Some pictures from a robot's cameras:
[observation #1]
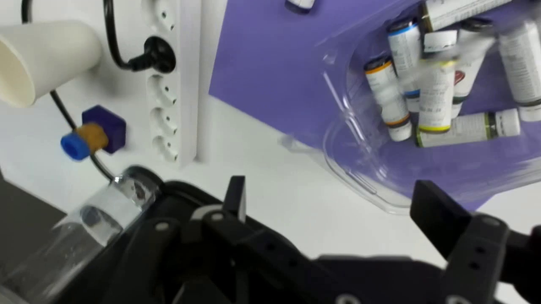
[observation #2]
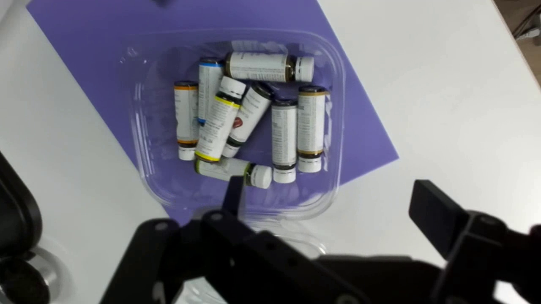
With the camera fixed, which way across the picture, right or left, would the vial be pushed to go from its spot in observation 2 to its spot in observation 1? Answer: right
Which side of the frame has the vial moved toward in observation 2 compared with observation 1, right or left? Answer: left
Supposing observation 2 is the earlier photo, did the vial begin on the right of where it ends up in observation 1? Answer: no
